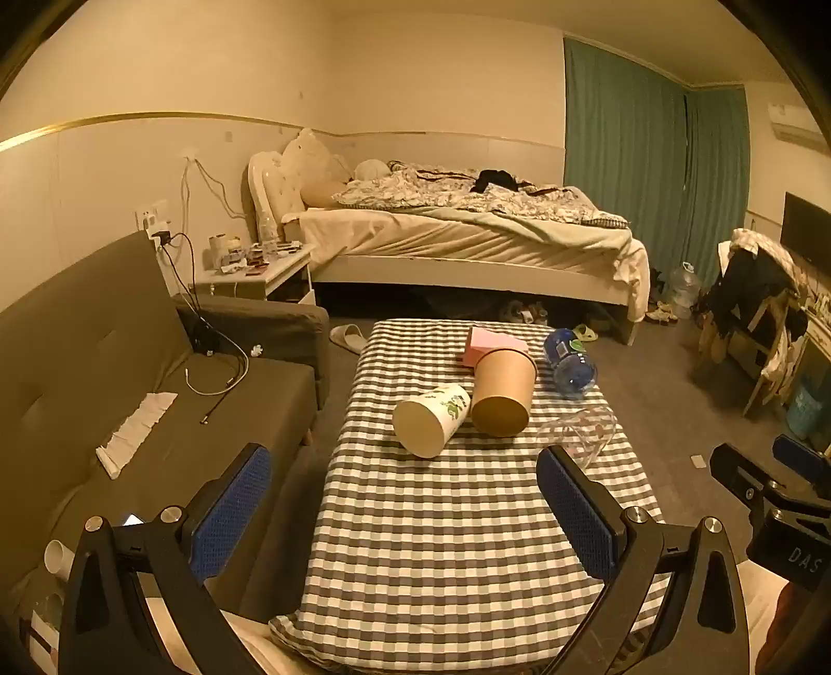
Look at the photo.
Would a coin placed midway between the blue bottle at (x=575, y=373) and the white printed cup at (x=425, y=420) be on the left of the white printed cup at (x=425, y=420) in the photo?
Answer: No
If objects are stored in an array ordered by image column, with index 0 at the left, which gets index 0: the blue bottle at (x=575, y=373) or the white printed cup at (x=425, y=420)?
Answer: The white printed cup
